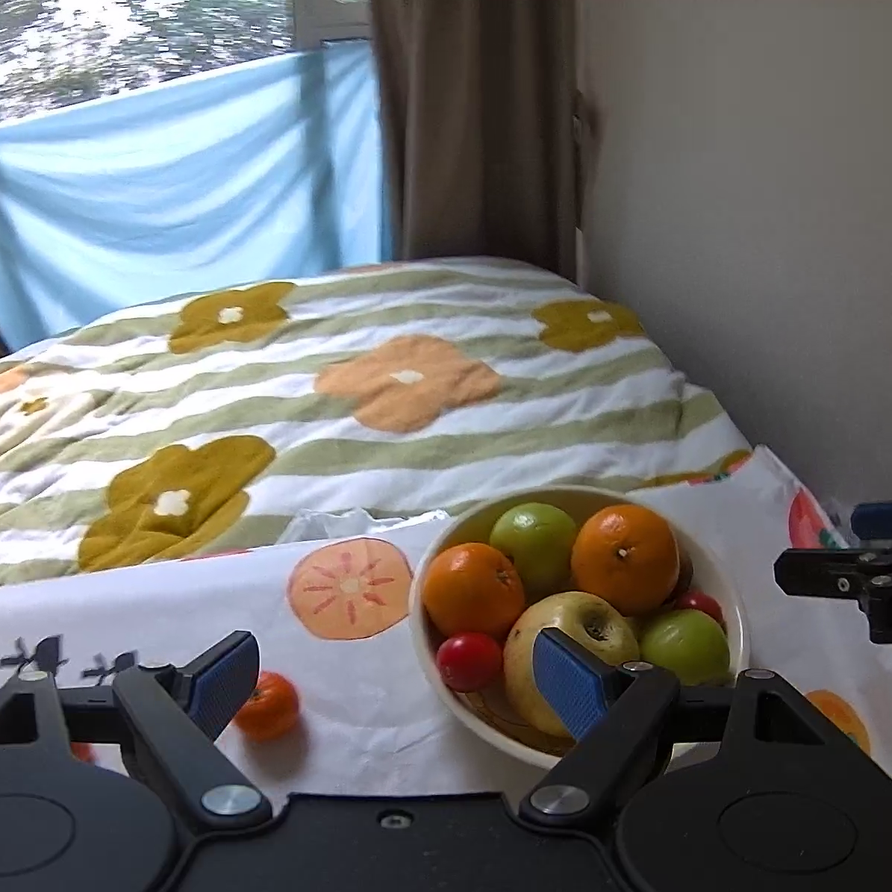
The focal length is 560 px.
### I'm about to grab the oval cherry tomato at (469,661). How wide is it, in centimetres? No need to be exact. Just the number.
3

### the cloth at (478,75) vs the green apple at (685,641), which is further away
cloth

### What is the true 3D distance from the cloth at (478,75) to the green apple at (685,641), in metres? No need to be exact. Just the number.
1.37

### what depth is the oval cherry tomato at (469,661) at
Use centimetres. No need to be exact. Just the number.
26

